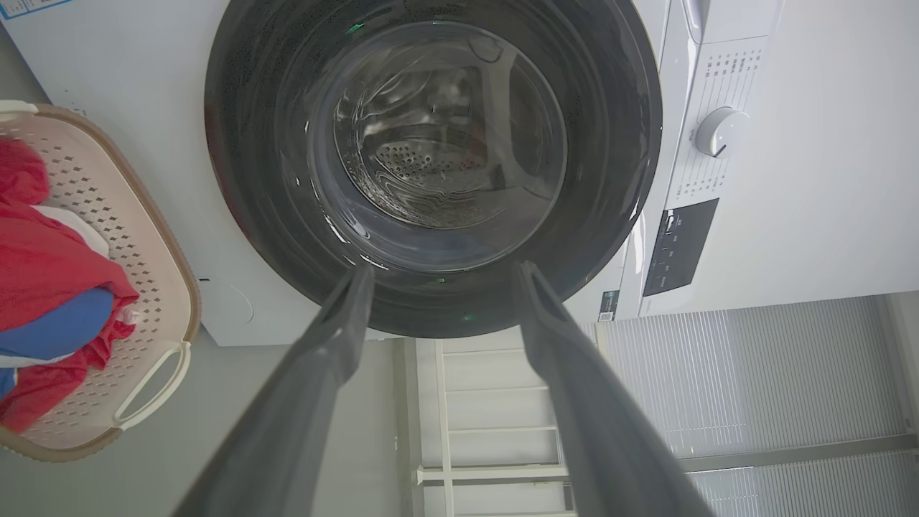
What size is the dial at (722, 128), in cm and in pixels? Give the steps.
Real span ≈ 5.7 cm
Edge pixels: (710, 154), (733, 108)
Span in the image = √((733 - 710)² + (154 - 108)²) = 51 px
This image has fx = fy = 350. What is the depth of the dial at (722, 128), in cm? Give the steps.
Distance = focal length · real span / span in the image = 350 · 5.7 / 51 = 39.1 cm
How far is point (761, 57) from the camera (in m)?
0.38
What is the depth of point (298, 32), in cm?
32.9
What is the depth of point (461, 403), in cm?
198.4
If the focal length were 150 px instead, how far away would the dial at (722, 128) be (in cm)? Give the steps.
Distance = focal length · real span / span in the image = 150 · 5.7 / 51 = 16.8 cm
